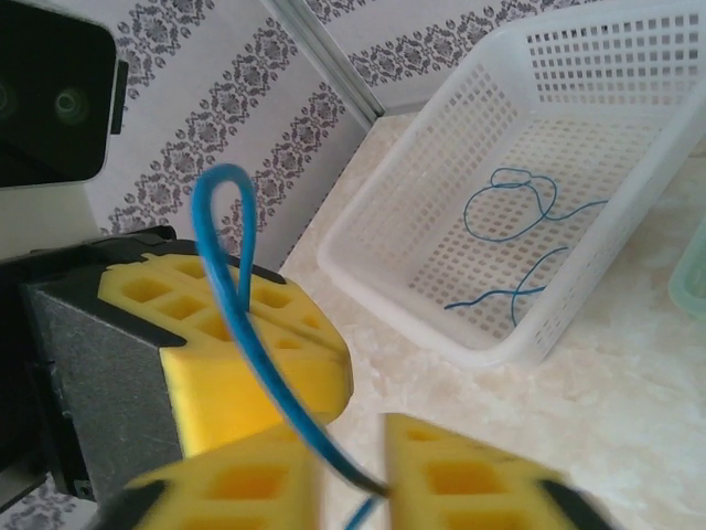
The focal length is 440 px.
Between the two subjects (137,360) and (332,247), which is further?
(332,247)

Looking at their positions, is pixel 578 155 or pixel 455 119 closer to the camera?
pixel 578 155

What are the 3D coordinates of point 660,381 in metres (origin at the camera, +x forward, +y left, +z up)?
(0.300, -0.215, -0.078)

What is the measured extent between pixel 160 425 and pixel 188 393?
1.3 centimetres

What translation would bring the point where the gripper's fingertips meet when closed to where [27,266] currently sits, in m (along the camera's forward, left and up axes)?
(0.012, 0.081, 0.036)

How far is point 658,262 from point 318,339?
1.142 feet

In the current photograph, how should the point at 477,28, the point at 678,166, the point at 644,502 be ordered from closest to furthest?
1. the point at 644,502
2. the point at 678,166
3. the point at 477,28

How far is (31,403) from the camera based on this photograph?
11.0cm

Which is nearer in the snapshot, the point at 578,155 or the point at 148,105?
the point at 578,155

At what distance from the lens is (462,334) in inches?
16.47

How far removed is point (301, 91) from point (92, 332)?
73.1cm

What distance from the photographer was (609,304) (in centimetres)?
35.0

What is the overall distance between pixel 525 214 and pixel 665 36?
18.4 centimetres

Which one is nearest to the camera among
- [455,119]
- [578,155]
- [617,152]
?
[617,152]

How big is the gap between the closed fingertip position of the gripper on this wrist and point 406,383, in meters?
0.351

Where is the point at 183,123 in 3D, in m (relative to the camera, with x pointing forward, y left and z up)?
(0.638, 0.251, 0.216)

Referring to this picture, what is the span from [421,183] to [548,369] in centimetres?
24.2

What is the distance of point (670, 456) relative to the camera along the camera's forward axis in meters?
0.275

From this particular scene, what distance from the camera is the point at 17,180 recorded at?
0.111 m

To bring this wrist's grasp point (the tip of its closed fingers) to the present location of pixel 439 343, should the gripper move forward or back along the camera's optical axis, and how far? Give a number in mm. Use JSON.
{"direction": "forward", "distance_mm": 209}

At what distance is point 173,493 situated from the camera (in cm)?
6.2

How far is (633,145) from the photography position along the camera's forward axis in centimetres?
41.0

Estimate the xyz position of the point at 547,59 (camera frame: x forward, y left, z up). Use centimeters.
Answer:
(46.2, -20.9, 22.6)

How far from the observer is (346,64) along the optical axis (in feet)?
2.483

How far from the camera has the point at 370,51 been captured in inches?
27.78

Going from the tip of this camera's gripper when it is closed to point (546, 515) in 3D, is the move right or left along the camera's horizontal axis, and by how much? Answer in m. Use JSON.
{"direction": "right", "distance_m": 0.025}

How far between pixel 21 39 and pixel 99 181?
558 mm
